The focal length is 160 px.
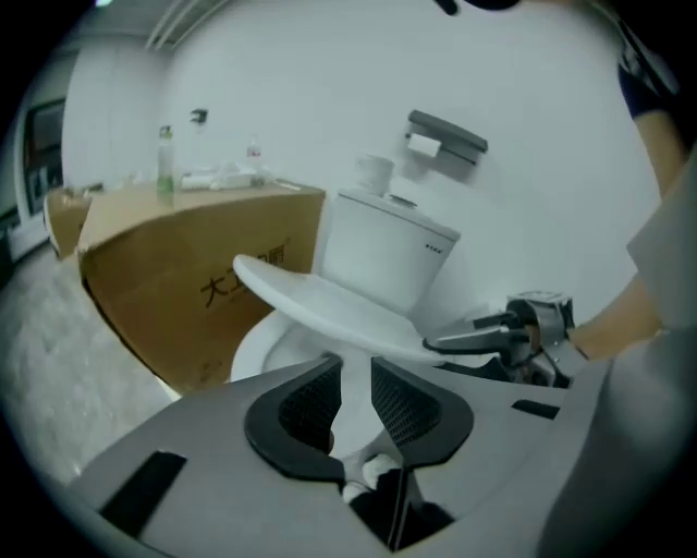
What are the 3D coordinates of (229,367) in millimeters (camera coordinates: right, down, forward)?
(-484, 359, 511)

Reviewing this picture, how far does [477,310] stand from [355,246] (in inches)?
27.08

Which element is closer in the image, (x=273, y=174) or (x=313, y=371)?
(x=313, y=371)

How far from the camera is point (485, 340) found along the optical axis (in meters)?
0.145

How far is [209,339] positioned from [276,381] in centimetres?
53.3

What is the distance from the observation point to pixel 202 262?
12.38 inches

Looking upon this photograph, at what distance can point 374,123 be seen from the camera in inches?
19.88

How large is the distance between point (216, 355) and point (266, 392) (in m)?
0.604

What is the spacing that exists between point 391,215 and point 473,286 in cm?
55.9

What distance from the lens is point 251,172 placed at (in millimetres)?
522

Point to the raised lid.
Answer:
[317, 301]

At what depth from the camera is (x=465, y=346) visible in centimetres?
15.6

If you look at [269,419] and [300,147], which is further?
[300,147]

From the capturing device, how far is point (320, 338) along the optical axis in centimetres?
38.0

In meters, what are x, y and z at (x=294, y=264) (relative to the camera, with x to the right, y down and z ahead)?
(-0.262, -0.057, 0.723)

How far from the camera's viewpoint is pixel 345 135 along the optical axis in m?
0.561

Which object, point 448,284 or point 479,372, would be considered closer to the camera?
point 479,372

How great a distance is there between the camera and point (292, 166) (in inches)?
27.41
